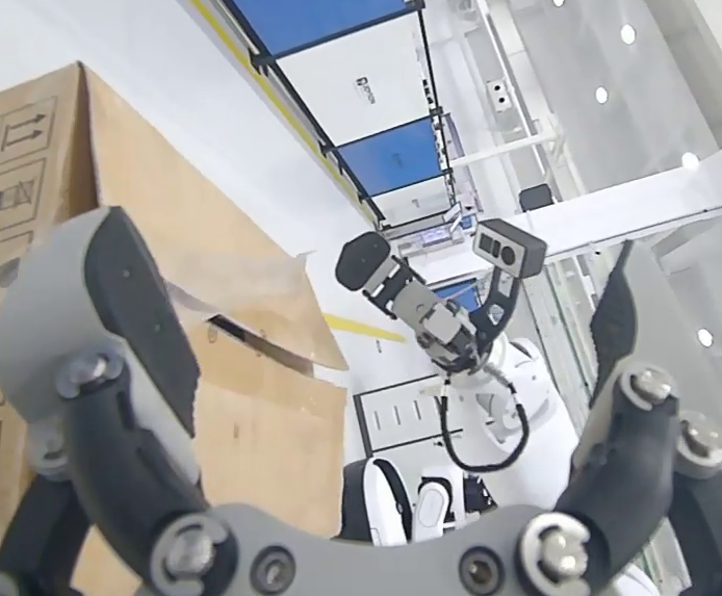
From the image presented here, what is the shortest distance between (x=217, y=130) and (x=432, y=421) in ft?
6.934

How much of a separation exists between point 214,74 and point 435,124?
231.9 cm

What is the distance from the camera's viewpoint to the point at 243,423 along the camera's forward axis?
30.5 cm

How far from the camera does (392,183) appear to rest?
530.8 centimetres

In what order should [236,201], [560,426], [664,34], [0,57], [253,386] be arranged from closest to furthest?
[253,386] → [560,426] → [0,57] → [236,201] → [664,34]

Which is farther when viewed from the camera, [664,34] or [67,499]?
[664,34]

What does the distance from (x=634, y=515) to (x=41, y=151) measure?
0.259 m

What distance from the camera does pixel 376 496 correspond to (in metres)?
2.281

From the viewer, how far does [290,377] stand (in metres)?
0.385

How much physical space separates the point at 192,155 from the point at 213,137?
278 millimetres

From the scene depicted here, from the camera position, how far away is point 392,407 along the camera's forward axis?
3.351 m

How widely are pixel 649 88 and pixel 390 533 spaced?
6.459 m

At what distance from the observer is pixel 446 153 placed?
15.544 ft

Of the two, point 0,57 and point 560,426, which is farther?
point 0,57

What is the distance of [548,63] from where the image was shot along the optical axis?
6.794 metres

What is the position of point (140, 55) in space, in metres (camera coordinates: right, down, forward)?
(-0.842, -0.916, 1.784)

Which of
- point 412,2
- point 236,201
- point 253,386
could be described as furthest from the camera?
point 412,2

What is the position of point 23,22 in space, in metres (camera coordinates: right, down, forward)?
(-0.917, -0.735, 1.238)

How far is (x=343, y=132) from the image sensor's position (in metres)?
4.134

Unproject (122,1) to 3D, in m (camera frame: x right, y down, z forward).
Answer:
(-0.905, -1.105, 1.723)

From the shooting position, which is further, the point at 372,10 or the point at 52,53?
the point at 372,10

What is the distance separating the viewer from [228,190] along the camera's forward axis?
2293mm

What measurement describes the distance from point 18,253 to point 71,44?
160.2cm
